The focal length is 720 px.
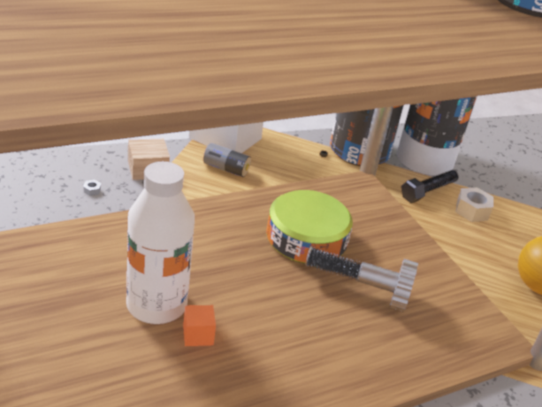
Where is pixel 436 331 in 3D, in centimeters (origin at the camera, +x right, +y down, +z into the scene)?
(15.3, 11.9, 66.5)

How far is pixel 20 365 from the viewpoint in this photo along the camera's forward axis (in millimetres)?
576

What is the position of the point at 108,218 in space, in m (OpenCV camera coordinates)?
(-0.163, 0.016, 0.733)

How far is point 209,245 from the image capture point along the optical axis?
0.721 meters

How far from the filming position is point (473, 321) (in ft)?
2.236

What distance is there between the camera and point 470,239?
2.639ft

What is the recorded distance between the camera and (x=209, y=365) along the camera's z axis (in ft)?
1.966

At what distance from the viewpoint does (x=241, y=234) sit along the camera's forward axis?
2.430 feet

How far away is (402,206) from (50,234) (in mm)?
380

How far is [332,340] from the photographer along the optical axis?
0.639 m

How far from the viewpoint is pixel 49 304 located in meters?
0.631

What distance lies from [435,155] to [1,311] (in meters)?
0.527

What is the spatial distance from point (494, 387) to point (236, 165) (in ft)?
1.212

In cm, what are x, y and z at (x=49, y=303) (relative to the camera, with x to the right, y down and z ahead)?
(-19.0, 8.6, 63.3)

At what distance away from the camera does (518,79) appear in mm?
414

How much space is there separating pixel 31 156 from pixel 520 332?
0.553 m
